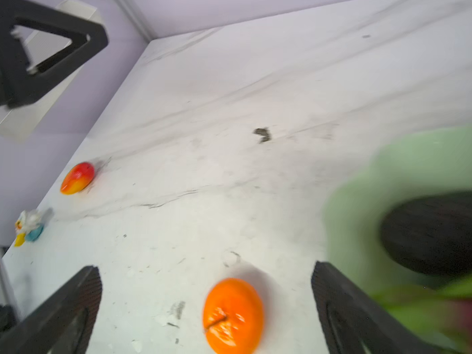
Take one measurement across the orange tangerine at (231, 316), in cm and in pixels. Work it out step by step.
Real size ~ 5.9 cm
Edges: (202, 316), (264, 316)
Size in the image = 264 - 202 = 62 px
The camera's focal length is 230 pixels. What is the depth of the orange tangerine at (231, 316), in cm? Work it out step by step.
Distance = focal length * real size / size in the image = 230 * 5.9 / 62 = 21.9 cm
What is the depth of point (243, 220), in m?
0.293
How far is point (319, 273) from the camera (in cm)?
8.9
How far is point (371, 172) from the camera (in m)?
0.196
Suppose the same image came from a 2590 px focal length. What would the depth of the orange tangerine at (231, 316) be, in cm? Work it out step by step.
Distance = focal length * real size / size in the image = 2590 * 5.9 / 62 = 246.5 cm
